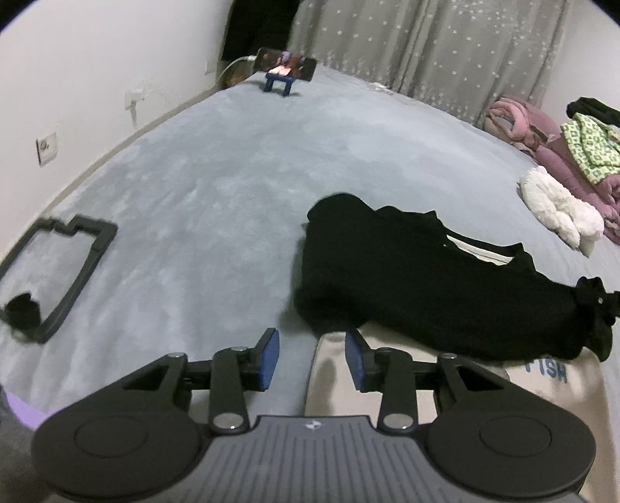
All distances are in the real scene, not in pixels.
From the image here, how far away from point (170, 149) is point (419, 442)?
36.2 centimetres

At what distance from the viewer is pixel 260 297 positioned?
20.1cm

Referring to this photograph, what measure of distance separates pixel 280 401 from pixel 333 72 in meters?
1.402

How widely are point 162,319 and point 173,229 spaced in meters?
0.086

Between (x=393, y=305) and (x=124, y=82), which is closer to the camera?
(x=393, y=305)

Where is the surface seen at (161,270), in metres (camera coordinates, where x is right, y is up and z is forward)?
(-0.109, -0.001, 0.189)

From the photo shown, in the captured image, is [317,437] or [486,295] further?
[486,295]

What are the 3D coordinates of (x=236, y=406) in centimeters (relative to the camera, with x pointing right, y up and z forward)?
(-1.9, -3.5, 6.7)

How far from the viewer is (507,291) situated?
264 millimetres

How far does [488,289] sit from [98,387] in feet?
1.097

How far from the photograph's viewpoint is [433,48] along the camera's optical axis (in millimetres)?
1621

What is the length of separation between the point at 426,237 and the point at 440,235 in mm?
26

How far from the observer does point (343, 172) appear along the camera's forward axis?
373 mm

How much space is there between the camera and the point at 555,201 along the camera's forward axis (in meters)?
0.524

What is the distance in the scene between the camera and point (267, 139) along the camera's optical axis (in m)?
0.385

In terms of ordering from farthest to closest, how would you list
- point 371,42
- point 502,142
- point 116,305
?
point 371,42 > point 502,142 > point 116,305

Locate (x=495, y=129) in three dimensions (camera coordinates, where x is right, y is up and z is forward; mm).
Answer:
(1494, 1137, 1813)

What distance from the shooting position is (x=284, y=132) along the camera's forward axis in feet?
1.398

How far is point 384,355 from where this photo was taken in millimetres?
102

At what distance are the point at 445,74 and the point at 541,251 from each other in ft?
7.083

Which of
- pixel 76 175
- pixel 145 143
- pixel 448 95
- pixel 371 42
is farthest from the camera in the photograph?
pixel 448 95

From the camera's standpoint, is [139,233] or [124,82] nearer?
[139,233]

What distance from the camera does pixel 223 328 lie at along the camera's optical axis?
17.6 centimetres
